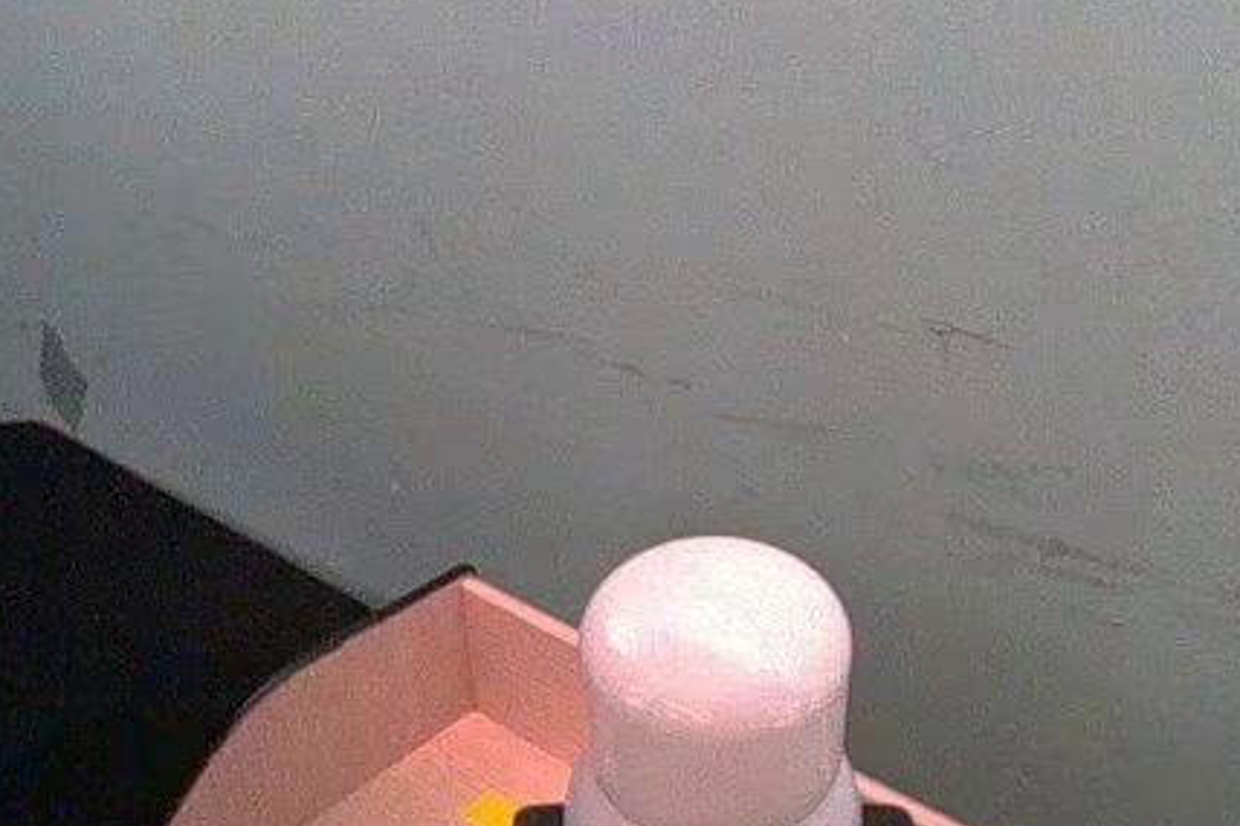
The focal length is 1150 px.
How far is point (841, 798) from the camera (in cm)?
14.7
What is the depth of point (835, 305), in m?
0.349
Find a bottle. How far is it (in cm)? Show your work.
Pixel: (714, 801)
Edge pixels: (565, 819), (860, 803)
Span in pixels = sqrt((860 - 565)^2 + (819 - 803)^2) = 295 px
True span: about 3.8 cm
Distance = focal length * true span / span in pixels = 1150 * 3.8 / 295 = 14.8 cm
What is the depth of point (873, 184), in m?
0.325
